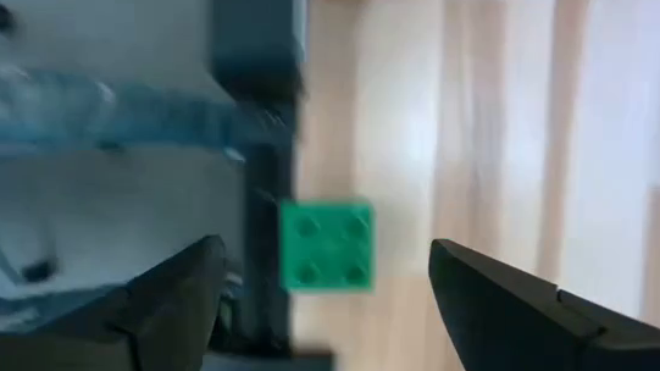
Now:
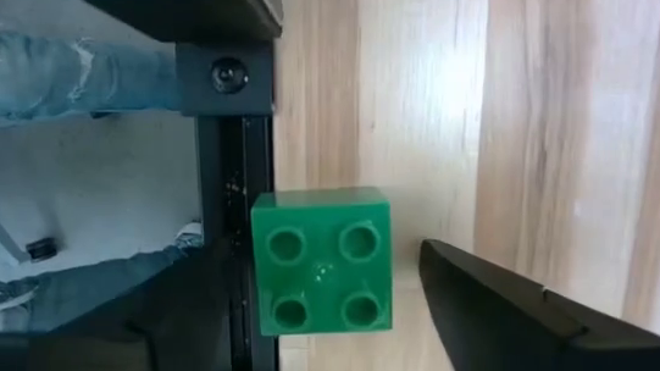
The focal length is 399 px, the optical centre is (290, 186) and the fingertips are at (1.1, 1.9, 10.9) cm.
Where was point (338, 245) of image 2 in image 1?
[340, 230]
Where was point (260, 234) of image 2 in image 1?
[288, 220]
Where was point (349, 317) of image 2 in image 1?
[345, 279]
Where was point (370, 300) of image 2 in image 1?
[359, 269]
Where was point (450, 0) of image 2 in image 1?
[416, 75]
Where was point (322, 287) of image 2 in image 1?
[328, 257]
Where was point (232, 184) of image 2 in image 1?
[265, 190]
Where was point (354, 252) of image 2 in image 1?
[350, 235]
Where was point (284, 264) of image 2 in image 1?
[304, 239]
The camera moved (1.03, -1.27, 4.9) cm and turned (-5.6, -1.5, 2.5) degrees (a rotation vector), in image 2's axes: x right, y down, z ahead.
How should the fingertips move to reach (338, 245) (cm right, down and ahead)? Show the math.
Same point in image 1: (340, 230)
Lens distortion: small
With the camera's turn undone = (340, 230) rotated by (5.6, 1.5, -2.5) degrees = (351, 188)
Parallax in y = 188 - 245 = -57 px
Pixels from centre = 188 - 186 = 2 px
Depth = (focal length · move down - pixels from centre · move ahead) / parallax = (399 · (-1.27) - 2 · 4.9) / (-57) = (-506.73 - 9.8) / (-57) = -516.53 / (-57) = 9.1 cm
Right of the camera = (x - centre x) · depth / focal length = (338 - 290) · 9.1 / 399 = 1.1 cm
Down from the camera = (y - centre y) · depth / focal length = (245 - 186) · 9.1 / 399 = 1.3 cm
Offset = (right, down, depth) - fingertips = (1.1, 1.3, 9.1) - (1.1, 1.9, 10.9) = (0.0, -0.6, -1.8) cm
Between the fingers? maybe
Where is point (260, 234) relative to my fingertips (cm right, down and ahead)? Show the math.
Same point in image 1: (288, 220)
Lens distortion: small
With the camera's turn undone = (288, 220) rotated by (5.6, 1.5, -2.5) degrees = (299, 181)
Parallax in y = 181 - 234 = -53 px
Pixels from centre = 181 - 186 = -5 px
Depth = (focal length · move down - pixels from centre · move ahead) / parallax = (399 · (-1.27) - (-5) · 4.9) / (-53) = (-506.73 - (-24.5)) / (-53) = -482.23 / (-53) = 9.1 cm
Right of the camera = (x - centre x) · depth / focal length = (260 - 290) · 9.1 / 399 = -0.7 cm
Down from the camera = (y - centre y) · depth / focal length = (234 - 186) · 9.1 / 399 = 1.1 cm
Offset = (right, down, depth) - fingertips = (-0.7, 1.1, 9.1) - (1.1, 1.9, 10.9) = (-1.8, -0.8, -1.8) cm
Between the fingers? maybe
